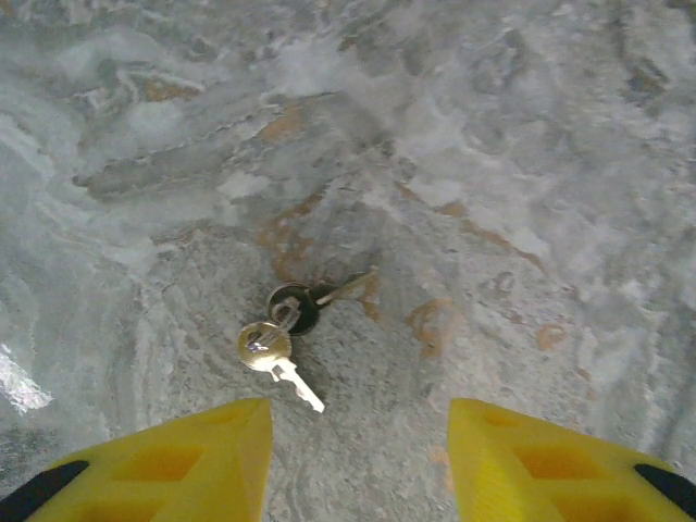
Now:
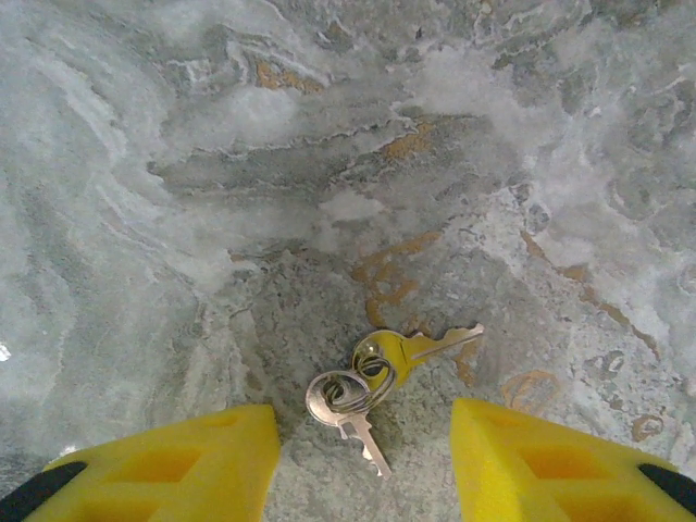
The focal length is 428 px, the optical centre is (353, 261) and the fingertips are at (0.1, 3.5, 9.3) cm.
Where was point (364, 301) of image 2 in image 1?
[270, 261]
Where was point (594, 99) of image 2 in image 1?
[433, 60]
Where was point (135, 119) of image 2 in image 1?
[56, 144]
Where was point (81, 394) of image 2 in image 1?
[54, 373]
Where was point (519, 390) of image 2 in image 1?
[424, 319]
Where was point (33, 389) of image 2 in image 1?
[16, 374]
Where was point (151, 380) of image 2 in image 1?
[108, 353]
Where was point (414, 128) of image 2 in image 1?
[283, 112]
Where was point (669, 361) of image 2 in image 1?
[556, 274]
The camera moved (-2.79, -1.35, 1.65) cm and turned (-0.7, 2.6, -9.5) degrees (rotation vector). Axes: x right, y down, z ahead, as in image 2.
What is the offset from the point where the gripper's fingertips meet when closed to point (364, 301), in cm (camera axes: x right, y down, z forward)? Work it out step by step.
In image 1: (270, 261)
Lens distortion: small
With the camera's turn undone = (270, 261) rotated by (0.7, -2.6, 9.5) degrees = (251, 240)
Disparity in x = 251 - 364 = -113 px
Pixels from centre = 251 - 353 = -102 px
Depth = (focal length · move right - pixels from centre · move ahead) / disparity = (428 · (-2.79) - (-102) · 1.65) / (-113) = (-1194.12 - (-168.3)) / (-113) = -1025.82 / (-113) = 9.1 cm
Right of the camera = (x - centre x) · depth / focal length = (364 - 353) · 9.1 / 428 = 0.2 cm
Down from the camera = (y - centre y) · depth / focal length = (301 - 261) · 9.1 / 428 = 0.9 cm
Offset = (right, down, depth) - fingertips = (0.2, 0.9, 9.1) - (0.1, 3.5, 9.3) = (0.1, -2.6, -0.2) cm
Would the fingertips close on that exact spot? no
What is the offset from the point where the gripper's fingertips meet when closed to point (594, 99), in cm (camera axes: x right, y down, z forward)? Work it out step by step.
In image 1: (433, 60)
Lens distortion: small
With the camera's turn undone = (433, 60) rotated by (0.7, -2.6, 9.5) degrees = (446, 70)
Disparity in x = 446 - 594 = -148 px
Pixels from centre = 446 - 353 = 93 px
Depth = (focal length · move right - pixels from centre · move ahead) / disparity = (428 · (-2.79) - 93 · 1.65) / (-148) = (-1194.12 - 153.45) / (-148) = -1347.57 / (-148) = 9.1 cm
Right of the camera = (x - centre x) · depth / focal length = (594 - 353) · 9.1 / 428 = 5.1 cm
Down from the camera = (y - centre y) · depth / focal length = (99 - 261) · 9.1 / 428 = -3.4 cm
Offset = (right, down, depth) - fingertips = (5.1, -3.4, 9.1) - (0.1, 3.5, 9.3) = (5.0, -6.9, -0.2) cm
Would the fingertips close on that exact spot? no
